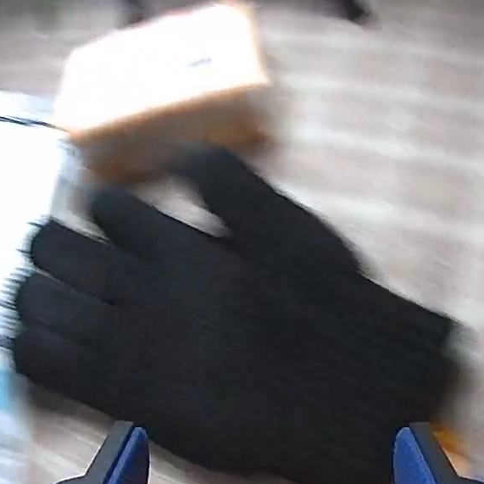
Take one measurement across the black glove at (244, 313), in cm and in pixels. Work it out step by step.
Physical size: about 12.7 cm
Edge pixels: (173, 455), (299, 204)
Size in the image = sqrt((299 - 173)^2 + (455 - 204)^2) = 281 px
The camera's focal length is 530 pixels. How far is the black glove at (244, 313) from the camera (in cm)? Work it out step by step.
Distance from the camera = focal length * physical size / size in the image = 530 * 12.7 / 281 = 24.0 cm
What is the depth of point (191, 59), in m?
0.278
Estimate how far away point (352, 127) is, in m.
0.287
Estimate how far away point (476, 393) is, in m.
0.211
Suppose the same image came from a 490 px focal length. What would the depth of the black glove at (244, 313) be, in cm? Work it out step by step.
Distance from the camera = focal length * physical size / size in the image = 490 * 12.7 / 281 = 22.1 cm
